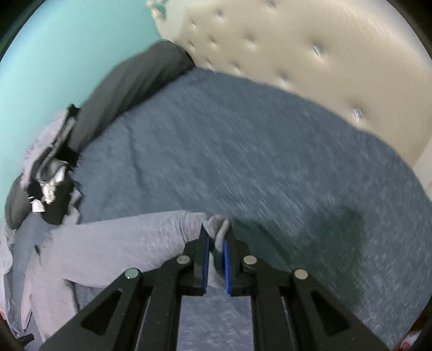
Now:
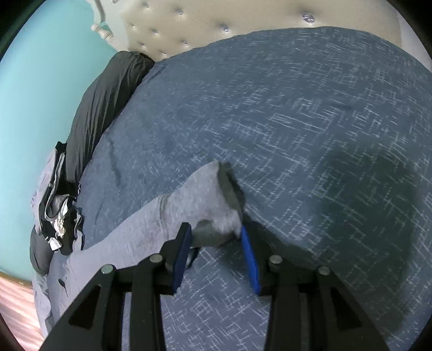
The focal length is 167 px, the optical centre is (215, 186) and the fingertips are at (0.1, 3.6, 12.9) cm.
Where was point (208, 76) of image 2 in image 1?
[259, 123]
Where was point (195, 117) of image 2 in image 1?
[243, 164]
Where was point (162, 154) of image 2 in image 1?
[203, 182]
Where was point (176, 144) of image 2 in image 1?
[220, 180]
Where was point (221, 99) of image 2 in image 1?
[270, 160]
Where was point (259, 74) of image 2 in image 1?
[305, 153]
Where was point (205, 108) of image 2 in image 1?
[254, 161]
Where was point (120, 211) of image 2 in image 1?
[140, 214]
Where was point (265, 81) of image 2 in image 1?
[308, 163]
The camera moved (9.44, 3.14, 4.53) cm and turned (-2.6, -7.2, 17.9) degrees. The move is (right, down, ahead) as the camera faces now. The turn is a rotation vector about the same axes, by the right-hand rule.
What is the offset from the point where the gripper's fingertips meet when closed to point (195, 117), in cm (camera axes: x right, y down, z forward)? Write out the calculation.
In image 1: (243, 164)
Lens distortion: small
Without the rotation = (243, 164) rotated by (2.6, 7.2, -17.9) degrees = (255, 144)
Parallax in x = 255 - 195 = 60 px
Pixels from centre = 255 - 215 = 40 px
Depth = (focal length * move right - pixels from centre * move ahead) / parallax = (167 * 9.44 - 40 * 4.53) / 60 = (1576.48 - 181.2) / 60 = 1395.28 / 60 = 23.3 cm
Right of the camera: about -3.0 cm
Down from the camera: about -10.3 cm
From the fingertips = (right, down, depth) - fingertips = (-3.0, -10.3, 23.3) - (0.1, 3.6, 12.9) = (-3.1, -13.9, 10.4) cm
Would the fingertips close on that exact spot? no
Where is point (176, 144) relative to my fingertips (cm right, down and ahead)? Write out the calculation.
In image 1: (220, 180)
Lens distortion: small
Without the rotation = (220, 180) rotated by (2.6, 7.2, -17.9) degrees = (238, 168)
Parallax in x = 238 - 176 = 62 px
Pixels from centre = 238 - 215 = 23 px
Depth = (focal length * move right - pixels from centre * move ahead) / parallax = (167 * 9.44 - 23 * 4.53) / 62 = (1576.48 - 104.19) / 62 = 1472.29 / 62 = 23.7 cm
Right of the camera: about -5.9 cm
Down from the camera: about -6.1 cm
From the fingertips = (right, down, depth) - fingertips = (-5.9, -6.1, 23.7) - (0.1, 3.6, 12.9) = (-6.0, -9.7, 10.8) cm
Would the fingertips close on that exact spot? no
